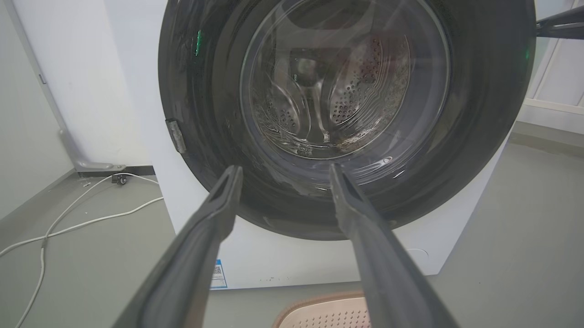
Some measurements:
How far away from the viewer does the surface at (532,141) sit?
126.0 cm
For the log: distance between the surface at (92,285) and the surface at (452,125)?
91.4 cm
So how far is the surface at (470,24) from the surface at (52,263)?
113.0 cm
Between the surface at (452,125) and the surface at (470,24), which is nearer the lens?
The surface at (470,24)
